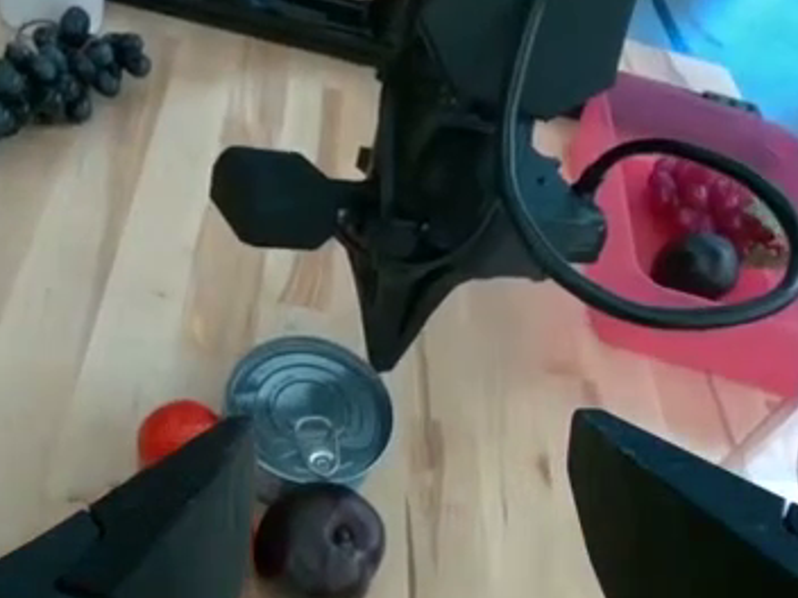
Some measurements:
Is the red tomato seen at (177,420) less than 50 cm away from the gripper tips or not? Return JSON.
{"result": true}
